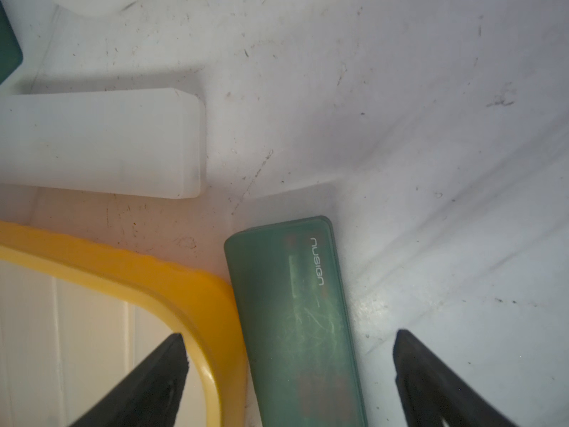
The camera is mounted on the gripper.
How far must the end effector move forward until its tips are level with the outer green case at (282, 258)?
Around 0.055 meters.
